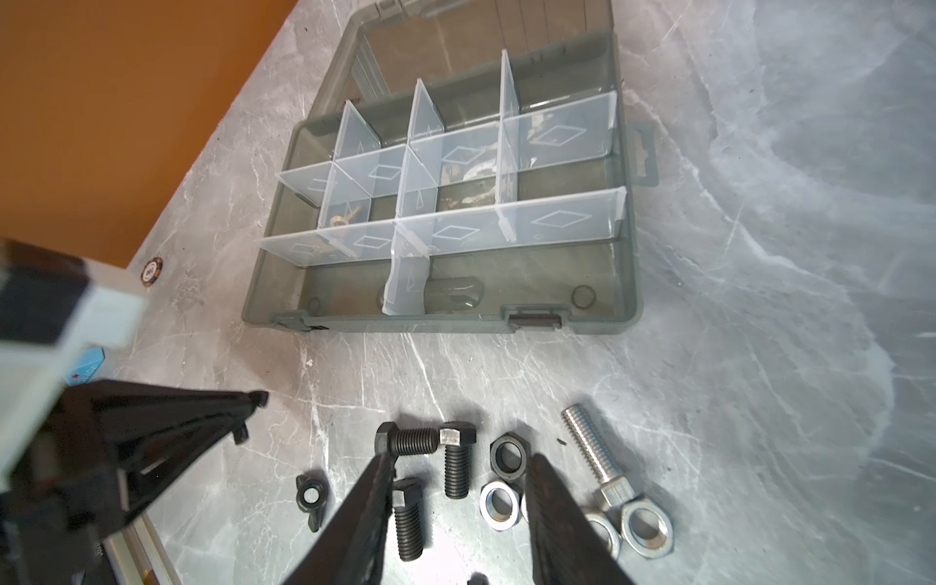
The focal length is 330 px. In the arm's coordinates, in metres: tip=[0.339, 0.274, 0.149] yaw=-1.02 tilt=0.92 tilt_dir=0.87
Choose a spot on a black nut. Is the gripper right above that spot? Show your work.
Black nut: pixel (508, 474)
Where the gripper would land: (532, 446)
Gap right in the picture ≈ -0.013 m
Gap up in the picture ≈ -0.013 m
Picture right, in the arm's axes = (cos(yaw), sin(yaw)) = (cos(-1.02), sin(-1.02)) = (0.523, -0.852)
Picture up, in the arm's axes = (-sin(yaw), cos(yaw)) = (0.852, 0.523)
Move = gap right × picture right + gap up × picture up = -0.013 × (0.523, -0.852) + (-0.013) × (0.852, 0.523) = (-0.018, 0.004) m
New position = tip + move = (0.339, 0.274) + (-0.018, 0.004) = (0.321, 0.278) m
Distance to move = √((-0.018)² + 0.004²) = 0.018 m
Lined up (within 0.02 m)? 0.018 < 0.02, so yes
